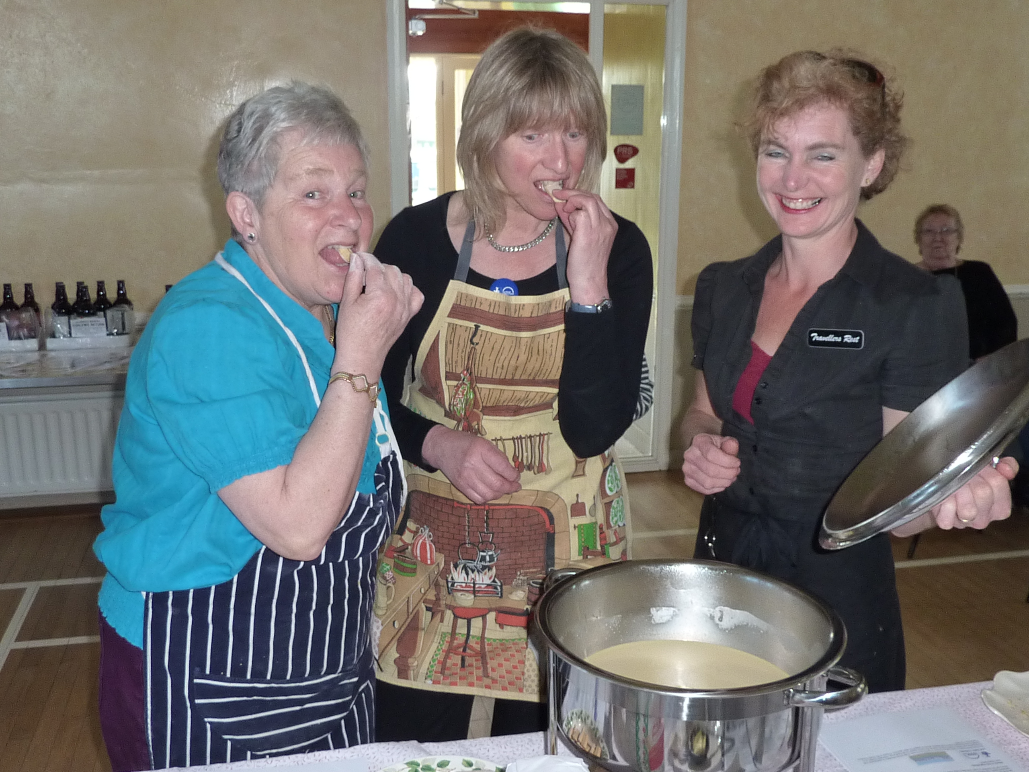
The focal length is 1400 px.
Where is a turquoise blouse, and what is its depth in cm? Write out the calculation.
Position in the image: (205, 432)
Endpoints: (125, 636), (267, 278)
Apparent span = √((267 - 125)² + (636 - 278)²) = 385 px
Real span ≈ 48.3 cm
Distance from the camera = focal length × real span / apparent span = 1400 × 48.3 / 385 = 175.6 cm
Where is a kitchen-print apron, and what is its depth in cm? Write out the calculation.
Position in the image: (507, 536)
Endpoints: (466, 693), (557, 232)
Apparent span = √((557 - 466)² + (693 - 232)²) = 470 px
Real span ≈ 72.5 cm
Distance from the camera = focal length × real span / apparent span = 1400 × 72.5 / 470 = 216.0 cm
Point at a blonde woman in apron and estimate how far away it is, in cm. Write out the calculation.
Position in the image: (509, 389)
Endpoints: (458, 734), (556, 34)
Apparent span = √((556 - 458)² + (734 - 34)²) = 707 px
Real span ≈ 108.6 cm
Distance from the camera = focal length × real span / apparent span = 1400 × 108.6 / 707 = 215.0 cm
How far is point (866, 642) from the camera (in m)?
2.037
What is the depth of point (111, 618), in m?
1.852
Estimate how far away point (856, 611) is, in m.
2.033
